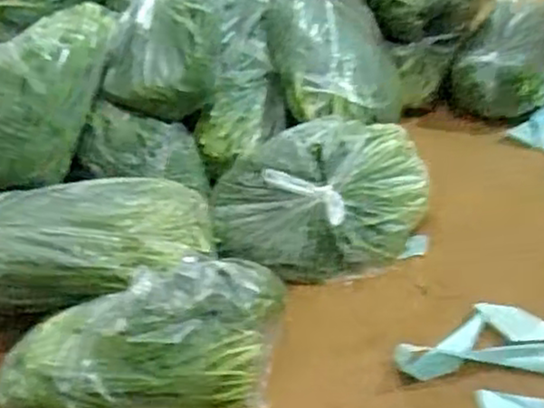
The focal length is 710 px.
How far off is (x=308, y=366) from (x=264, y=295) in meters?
0.138

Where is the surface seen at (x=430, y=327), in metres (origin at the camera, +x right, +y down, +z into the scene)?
(0.248, 0.193, 1.100)

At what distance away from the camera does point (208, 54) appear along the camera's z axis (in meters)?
1.341

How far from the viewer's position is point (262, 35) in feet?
4.866

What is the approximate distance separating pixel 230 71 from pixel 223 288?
56.1 cm

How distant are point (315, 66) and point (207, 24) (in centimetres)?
22.2

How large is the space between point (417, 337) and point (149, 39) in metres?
0.720

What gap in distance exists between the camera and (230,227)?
49.70 inches

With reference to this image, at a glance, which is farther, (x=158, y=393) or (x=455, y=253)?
(x=455, y=253)

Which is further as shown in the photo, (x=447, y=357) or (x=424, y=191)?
(x=424, y=191)

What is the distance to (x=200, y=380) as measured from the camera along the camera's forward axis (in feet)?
3.302

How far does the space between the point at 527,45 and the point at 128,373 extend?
105.0cm

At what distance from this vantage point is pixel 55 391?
0.994m

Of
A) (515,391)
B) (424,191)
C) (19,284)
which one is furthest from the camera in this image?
(424,191)

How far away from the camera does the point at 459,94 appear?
153.0cm

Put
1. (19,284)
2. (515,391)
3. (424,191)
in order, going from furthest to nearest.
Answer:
1. (424,191)
2. (19,284)
3. (515,391)

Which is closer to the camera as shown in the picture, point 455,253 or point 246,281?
point 246,281

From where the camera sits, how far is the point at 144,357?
997mm

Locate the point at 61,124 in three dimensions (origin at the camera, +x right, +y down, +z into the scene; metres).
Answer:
(-0.352, -0.134, 1.223)

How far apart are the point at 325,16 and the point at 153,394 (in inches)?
33.83

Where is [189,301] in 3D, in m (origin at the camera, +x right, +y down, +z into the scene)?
(-0.116, 0.138, 1.021)

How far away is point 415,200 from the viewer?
1264 millimetres

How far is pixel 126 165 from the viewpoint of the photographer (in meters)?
1.301
